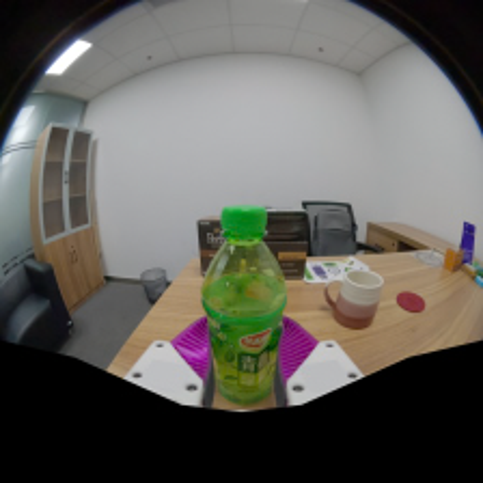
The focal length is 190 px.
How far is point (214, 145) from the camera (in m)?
1.48
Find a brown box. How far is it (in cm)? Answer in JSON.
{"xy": [290, 253], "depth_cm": 42.8}
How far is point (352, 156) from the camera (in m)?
1.43
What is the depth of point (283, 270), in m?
0.44
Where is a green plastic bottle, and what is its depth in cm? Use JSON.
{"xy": [244, 292], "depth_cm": 9.1}
